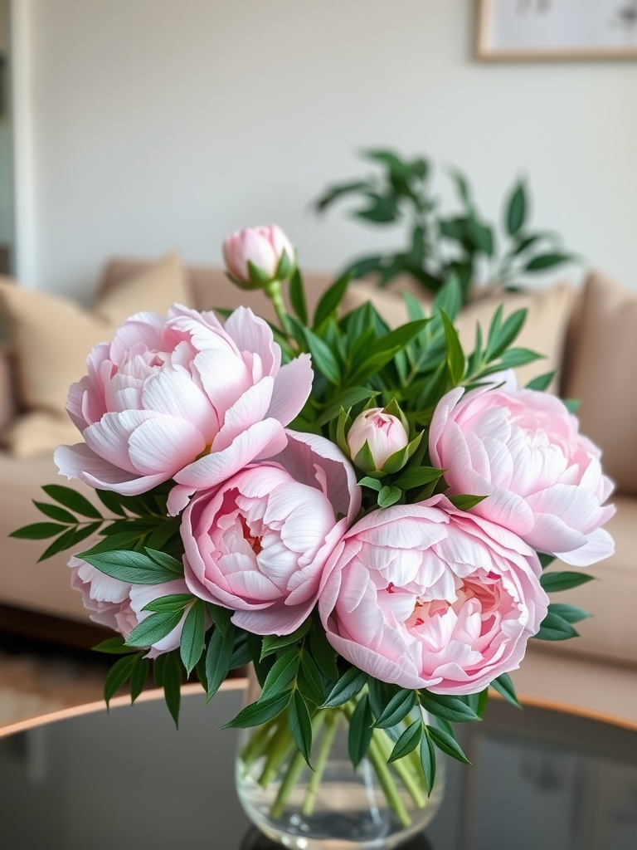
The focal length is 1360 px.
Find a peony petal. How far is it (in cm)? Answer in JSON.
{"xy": [234, 456], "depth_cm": 72.8}
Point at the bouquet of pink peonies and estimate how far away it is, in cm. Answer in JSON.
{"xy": [325, 511], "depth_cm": 74.3}
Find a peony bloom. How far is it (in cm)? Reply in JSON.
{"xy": [182, 402], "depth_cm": 73.2}
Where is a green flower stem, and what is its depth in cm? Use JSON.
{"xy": [384, 775], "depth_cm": 91.4}
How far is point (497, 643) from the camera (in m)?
0.732
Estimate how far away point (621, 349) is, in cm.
202.6
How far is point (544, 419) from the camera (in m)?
0.794
